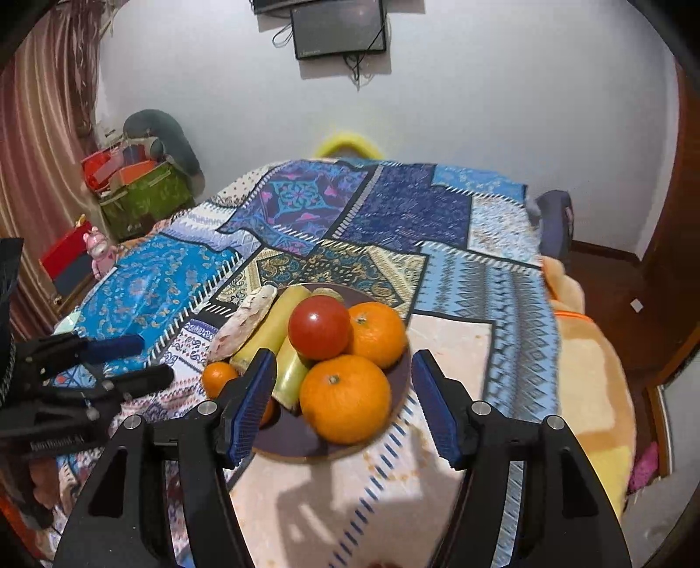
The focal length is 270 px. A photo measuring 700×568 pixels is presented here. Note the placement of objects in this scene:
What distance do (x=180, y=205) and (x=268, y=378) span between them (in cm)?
166.9

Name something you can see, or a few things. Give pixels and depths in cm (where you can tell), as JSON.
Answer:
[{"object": "orange blanket", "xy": [586, 393]}, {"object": "tomato", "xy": [320, 327], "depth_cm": 18.7}, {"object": "green box", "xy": [145, 201], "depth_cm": 110.1}]

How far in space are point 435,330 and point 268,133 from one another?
1.318m

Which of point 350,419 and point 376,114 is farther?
point 376,114

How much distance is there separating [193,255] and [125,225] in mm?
1291

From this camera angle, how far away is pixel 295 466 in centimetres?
17.9

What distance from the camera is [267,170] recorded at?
0.532m

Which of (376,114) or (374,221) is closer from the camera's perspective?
(374,221)

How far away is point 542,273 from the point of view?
31.8 cm

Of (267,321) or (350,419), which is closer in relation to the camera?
(350,419)

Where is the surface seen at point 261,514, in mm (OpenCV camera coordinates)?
(-61, 172, 146)

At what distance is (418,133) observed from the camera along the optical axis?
1059mm

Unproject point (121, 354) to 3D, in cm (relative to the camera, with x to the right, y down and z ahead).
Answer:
(-16.9, 5.0, 15.3)

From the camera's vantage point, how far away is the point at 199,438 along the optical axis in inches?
2.36

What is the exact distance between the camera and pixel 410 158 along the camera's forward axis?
3.784 ft

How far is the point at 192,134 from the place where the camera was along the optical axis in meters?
1.202

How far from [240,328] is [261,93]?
4.321 ft

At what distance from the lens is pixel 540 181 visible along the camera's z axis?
1033 mm
